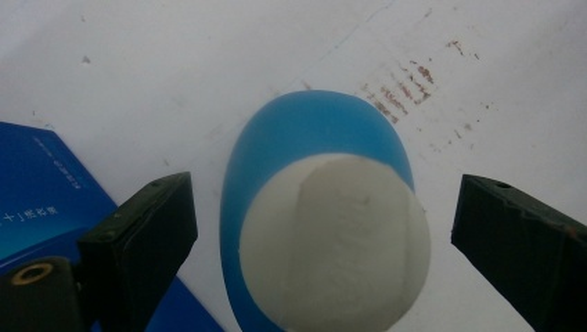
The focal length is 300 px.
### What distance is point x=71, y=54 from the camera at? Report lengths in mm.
233 millimetres

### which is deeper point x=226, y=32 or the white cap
point x=226, y=32

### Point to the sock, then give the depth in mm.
sock not visible

